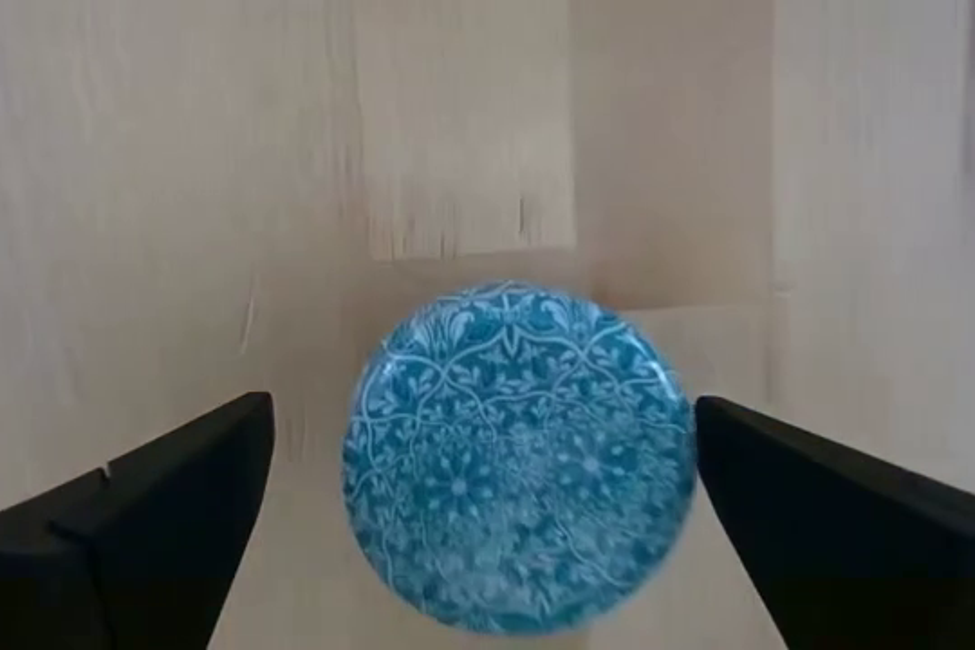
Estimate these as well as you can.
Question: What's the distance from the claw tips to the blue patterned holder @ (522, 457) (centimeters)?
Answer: 1.4

